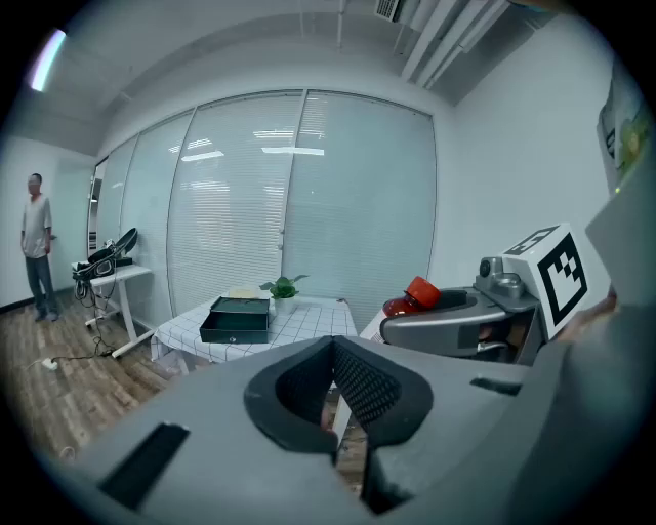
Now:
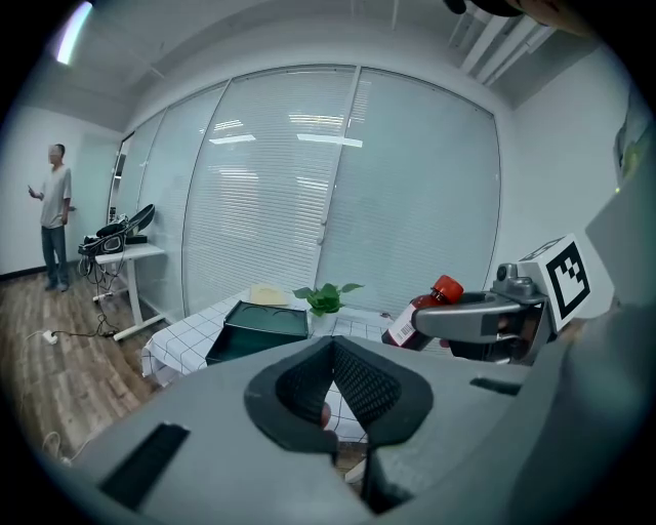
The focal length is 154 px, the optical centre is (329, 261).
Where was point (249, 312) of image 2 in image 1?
[228, 303]
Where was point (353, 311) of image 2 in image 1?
[311, 299]
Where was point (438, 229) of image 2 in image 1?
[379, 225]
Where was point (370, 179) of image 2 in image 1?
[318, 191]
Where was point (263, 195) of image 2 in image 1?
[234, 211]
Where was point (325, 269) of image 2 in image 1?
[287, 268]
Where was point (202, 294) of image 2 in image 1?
[189, 302]
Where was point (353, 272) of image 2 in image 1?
[311, 268]
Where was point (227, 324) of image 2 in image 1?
[212, 311]
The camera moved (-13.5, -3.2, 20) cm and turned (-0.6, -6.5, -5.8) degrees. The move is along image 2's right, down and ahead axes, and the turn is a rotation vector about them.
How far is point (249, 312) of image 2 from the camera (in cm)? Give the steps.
In image 1: (228, 303)
Lens distortion: too large to triangulate
Depth by eye: about 46.5 cm
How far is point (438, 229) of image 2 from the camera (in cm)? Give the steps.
In image 1: (379, 225)
Lens distortion: too large to triangulate
Depth by eye: about 75.0 cm
